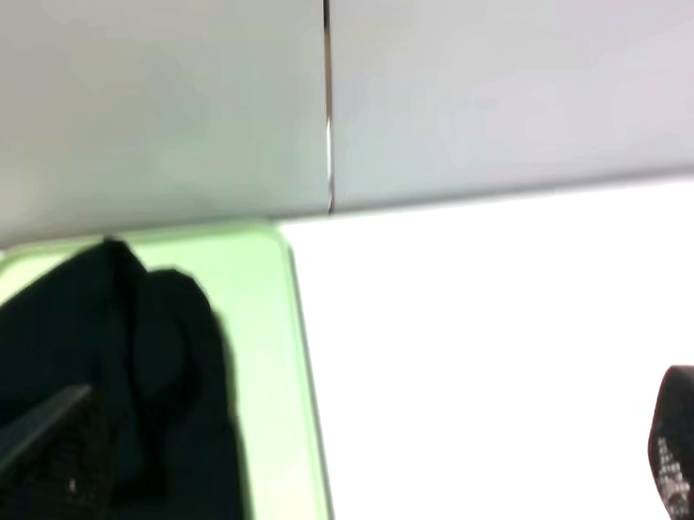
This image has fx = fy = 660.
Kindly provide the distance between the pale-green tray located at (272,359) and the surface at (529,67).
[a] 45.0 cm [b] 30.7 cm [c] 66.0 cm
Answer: [b]
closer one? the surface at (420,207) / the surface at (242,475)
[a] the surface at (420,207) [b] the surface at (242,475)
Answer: [b]
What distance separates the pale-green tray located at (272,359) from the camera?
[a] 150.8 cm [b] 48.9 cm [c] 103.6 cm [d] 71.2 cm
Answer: [b]
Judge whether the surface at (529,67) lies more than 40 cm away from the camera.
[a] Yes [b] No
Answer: [a]
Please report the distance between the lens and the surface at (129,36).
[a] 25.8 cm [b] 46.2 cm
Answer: [b]
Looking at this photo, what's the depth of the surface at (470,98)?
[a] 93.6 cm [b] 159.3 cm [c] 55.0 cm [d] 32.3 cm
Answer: [c]
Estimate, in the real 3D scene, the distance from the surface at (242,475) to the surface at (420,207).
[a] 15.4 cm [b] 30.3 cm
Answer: [b]
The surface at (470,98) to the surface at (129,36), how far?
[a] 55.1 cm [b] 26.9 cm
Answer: [b]
